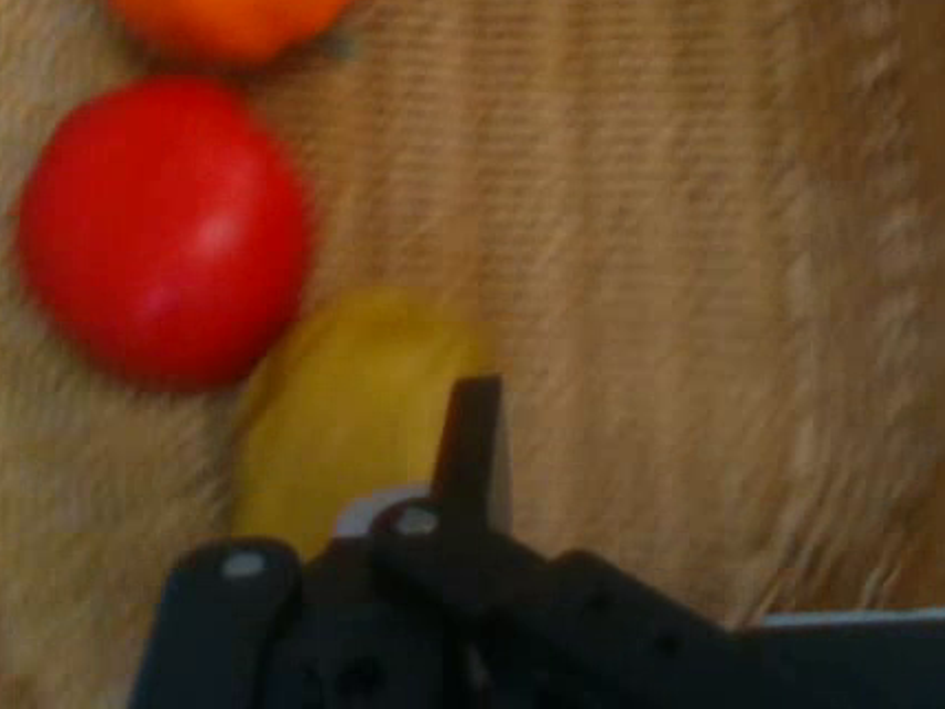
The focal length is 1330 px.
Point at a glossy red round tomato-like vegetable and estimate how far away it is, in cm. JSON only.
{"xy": [164, 219], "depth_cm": 31.4}
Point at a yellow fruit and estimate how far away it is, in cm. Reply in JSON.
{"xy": [344, 399], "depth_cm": 30.5}
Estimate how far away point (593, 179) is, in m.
0.357
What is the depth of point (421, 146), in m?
0.368
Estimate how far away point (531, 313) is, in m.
0.351
